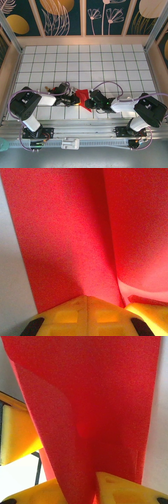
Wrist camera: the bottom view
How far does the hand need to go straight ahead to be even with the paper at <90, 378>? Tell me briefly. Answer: The approach-axis offset between the TCP and the paper at <90, 378> is 3.0 centimetres.
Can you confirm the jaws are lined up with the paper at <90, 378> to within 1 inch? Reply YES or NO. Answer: NO.
